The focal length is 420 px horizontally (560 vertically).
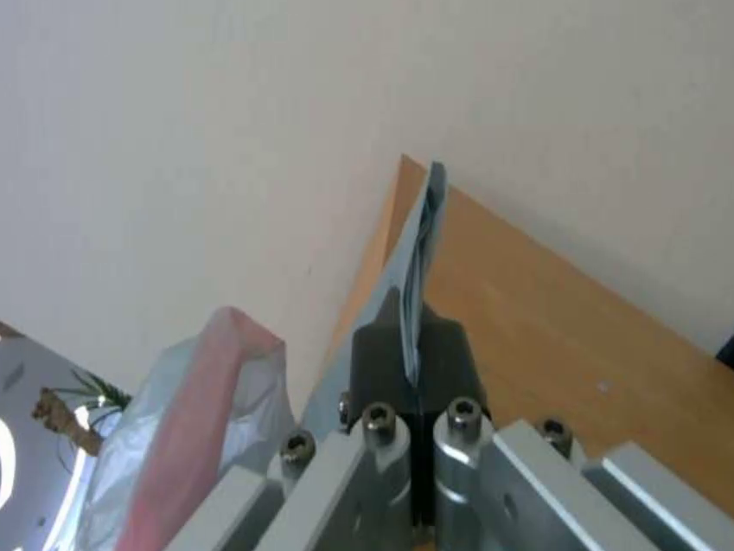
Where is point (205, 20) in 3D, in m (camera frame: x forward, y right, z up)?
(0.410, -0.158, 0.187)

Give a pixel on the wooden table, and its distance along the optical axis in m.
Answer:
[561, 304], 0.367 m

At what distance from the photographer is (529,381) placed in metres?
0.26

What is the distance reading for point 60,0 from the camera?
1.363 feet

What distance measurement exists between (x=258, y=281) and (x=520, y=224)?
30.1cm

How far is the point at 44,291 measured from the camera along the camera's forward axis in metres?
0.55

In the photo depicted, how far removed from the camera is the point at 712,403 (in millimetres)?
364

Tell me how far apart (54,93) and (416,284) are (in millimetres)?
500

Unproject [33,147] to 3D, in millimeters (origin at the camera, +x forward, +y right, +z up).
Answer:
(473, -376, 108)

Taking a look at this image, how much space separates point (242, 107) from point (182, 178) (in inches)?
3.82

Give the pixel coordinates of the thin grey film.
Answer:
(422,234)

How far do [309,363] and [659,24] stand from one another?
1.480 ft

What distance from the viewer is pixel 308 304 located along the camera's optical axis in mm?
507

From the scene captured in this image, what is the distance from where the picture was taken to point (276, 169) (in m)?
0.45

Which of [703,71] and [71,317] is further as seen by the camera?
[71,317]

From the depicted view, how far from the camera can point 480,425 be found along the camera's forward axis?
0.09 meters

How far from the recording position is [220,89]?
1.414ft

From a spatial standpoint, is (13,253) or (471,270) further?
(13,253)

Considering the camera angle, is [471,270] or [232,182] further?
[232,182]
